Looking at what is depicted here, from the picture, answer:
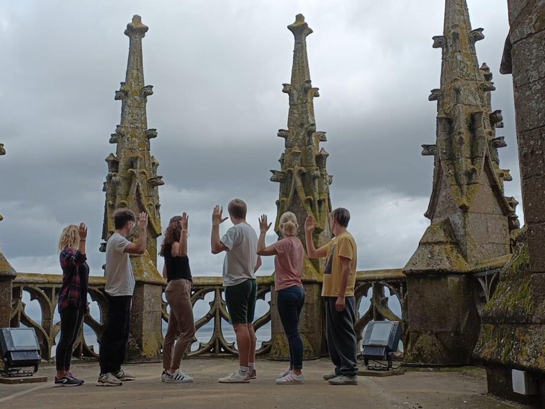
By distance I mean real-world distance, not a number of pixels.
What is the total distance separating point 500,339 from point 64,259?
414 cm

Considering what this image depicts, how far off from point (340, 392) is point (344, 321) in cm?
98

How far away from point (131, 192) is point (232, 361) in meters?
3.10

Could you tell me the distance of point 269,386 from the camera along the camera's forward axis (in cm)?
616

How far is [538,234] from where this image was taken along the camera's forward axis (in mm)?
4760

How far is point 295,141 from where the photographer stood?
1124 cm

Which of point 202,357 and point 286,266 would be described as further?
point 202,357

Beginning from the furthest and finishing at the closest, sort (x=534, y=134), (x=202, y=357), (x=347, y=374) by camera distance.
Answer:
(x=202, y=357)
(x=347, y=374)
(x=534, y=134)

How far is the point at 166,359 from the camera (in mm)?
6867

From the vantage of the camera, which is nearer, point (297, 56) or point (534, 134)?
point (534, 134)

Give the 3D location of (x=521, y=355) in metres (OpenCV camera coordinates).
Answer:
(1.71, 1.04, 4.66)

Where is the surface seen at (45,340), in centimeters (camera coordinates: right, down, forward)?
(-329, 197, 980)

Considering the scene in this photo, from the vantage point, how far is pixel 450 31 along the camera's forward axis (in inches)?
378

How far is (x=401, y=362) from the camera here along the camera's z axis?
8.95m

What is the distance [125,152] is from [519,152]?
749cm

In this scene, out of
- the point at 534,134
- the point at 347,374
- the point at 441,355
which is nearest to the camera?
the point at 534,134

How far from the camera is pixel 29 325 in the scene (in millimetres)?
9811

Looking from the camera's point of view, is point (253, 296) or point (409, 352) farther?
point (409, 352)

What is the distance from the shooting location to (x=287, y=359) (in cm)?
1016

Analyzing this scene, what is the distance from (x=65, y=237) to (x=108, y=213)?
4.20 meters

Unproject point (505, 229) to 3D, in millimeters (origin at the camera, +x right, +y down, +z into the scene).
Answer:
(3132, 334, 9148)

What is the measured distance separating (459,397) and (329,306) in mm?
1663

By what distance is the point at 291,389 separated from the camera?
231 inches
